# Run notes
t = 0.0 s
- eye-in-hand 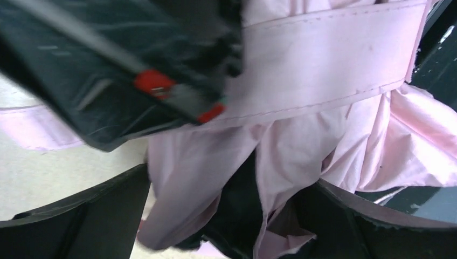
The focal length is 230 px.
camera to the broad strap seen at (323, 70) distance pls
71 millimeters
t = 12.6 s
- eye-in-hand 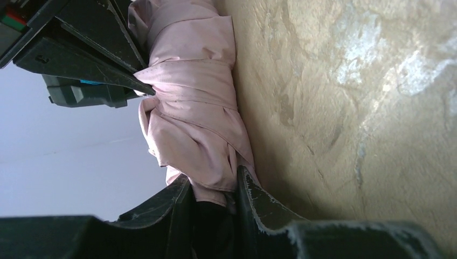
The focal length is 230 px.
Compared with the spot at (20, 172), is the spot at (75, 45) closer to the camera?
yes
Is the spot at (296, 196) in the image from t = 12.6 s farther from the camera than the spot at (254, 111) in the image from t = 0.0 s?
yes
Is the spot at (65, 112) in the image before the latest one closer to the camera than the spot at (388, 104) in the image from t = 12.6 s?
no
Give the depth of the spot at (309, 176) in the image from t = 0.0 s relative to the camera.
92 millimeters
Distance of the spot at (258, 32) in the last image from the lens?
122 millimeters
